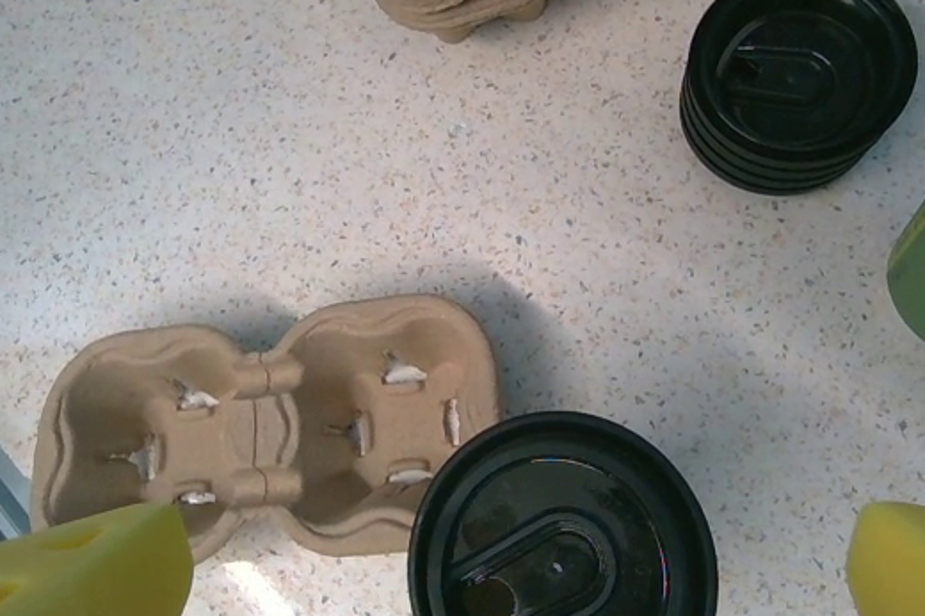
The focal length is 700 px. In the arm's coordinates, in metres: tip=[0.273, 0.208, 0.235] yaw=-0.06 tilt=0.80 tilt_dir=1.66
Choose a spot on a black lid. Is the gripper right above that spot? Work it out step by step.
Black lid: pixel (564, 561)
Spot straight below the gripper: (573, 529)
Error right in the picture ~ -0.002 m
Error up in the picture ~ -0.009 m
Picture right, in the arm's axes = (cos(yaw), sin(yaw)) = (cos(-0.06), sin(-0.06)) = (0.998, -0.060)
Picture up, in the arm's axes = (-sin(yaw), cos(yaw)) = (0.060, 0.998)
Move = error right * picture right + error up * picture up = -0.002 * (0.998, -0.060) + (-0.009) * (0.060, 0.998) = (-0.003, -0.009) m
Goal = tip + move = (0.273, 0.208) + (-0.003, -0.009) = (0.270, 0.199) m
Length of the move = sqrt((-0.003)**2 + (-0.009)**2) = 0.009 m
Lined up (within 0.02 m)? 0.009 < 0.02, so yes
